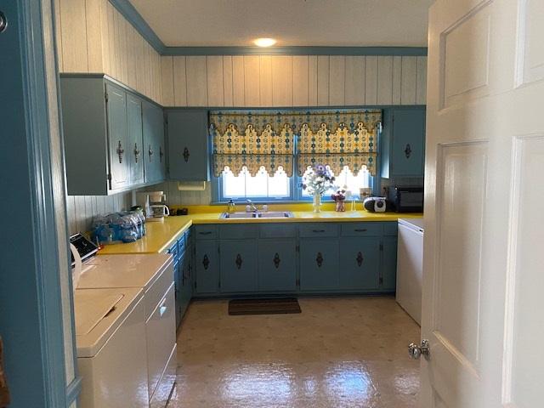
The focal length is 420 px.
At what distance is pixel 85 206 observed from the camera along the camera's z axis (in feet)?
9.77

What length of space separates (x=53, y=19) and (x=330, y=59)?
3.67 m

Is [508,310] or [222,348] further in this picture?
[222,348]

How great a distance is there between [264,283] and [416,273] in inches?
59.2

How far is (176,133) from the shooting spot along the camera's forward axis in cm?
438

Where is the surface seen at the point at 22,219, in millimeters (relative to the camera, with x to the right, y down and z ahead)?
(-543, 34, 905)

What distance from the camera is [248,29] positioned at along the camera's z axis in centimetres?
366

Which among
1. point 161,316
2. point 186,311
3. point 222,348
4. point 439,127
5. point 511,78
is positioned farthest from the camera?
point 186,311

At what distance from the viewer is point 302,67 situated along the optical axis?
14.3 feet

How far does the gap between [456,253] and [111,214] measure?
2.73m

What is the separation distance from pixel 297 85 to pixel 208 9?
144 cm

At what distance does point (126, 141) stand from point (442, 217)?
2.46m

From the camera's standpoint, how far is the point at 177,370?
2947mm

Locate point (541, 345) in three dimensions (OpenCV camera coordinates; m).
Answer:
(0.48, 0.25, 0.74)

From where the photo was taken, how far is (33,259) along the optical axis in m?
0.92

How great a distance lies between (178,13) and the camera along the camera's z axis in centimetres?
324

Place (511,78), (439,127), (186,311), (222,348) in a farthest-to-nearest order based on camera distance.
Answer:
(186,311), (222,348), (439,127), (511,78)

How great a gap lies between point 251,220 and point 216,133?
3.65 feet

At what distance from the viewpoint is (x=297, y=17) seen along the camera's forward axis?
3.36 m

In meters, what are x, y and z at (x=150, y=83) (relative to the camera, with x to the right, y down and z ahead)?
(-1.11, -1.09, 3.79)

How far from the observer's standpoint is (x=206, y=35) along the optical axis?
384 centimetres

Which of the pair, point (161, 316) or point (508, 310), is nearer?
point (508, 310)
